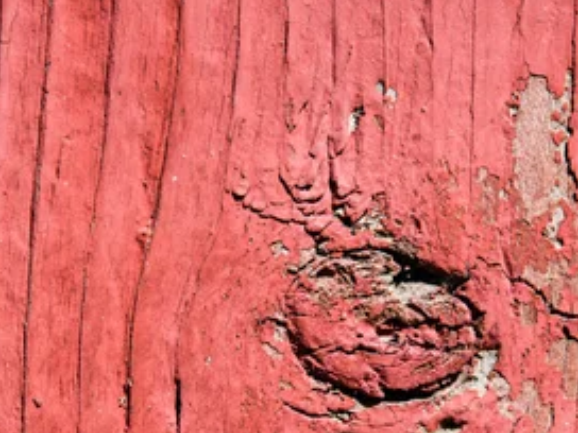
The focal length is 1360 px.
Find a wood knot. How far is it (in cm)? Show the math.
Position in the image: (381, 325)
Endpoints: (285, 304), (479, 344)
Span in pixels = sqrt((479 - 285)^2 + (344 - 304)^2) = 198 px
Actual span ≈ 3.2 cm
Distance from the camera = focal length * actual span / span in pixels = 1360 * 3.2 / 198 = 22.0 cm
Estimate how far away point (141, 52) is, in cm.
22.3
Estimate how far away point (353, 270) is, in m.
0.22
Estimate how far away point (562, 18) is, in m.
0.22
